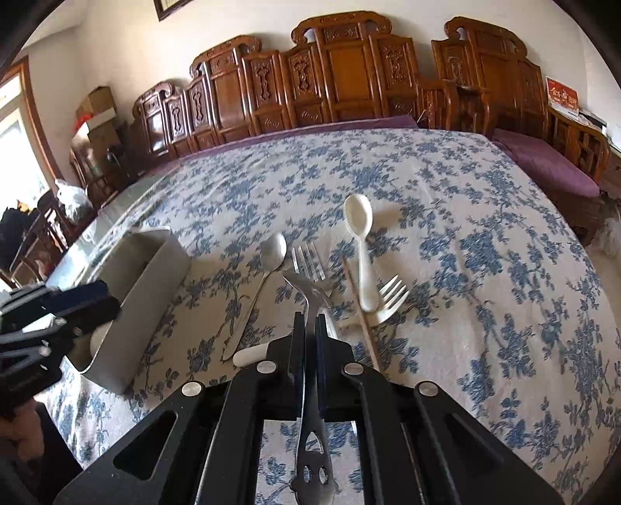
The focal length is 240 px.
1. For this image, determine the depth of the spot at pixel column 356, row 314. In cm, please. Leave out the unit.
19.0
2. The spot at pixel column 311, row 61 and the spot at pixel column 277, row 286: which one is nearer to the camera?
spot at pixel column 277, row 286
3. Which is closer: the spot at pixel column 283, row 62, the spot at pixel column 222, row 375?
spot at pixel column 222, row 375
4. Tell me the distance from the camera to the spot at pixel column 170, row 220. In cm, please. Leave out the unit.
40.2
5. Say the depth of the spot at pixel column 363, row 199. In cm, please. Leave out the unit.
27.4
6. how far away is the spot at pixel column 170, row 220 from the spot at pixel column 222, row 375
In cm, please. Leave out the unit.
34.8
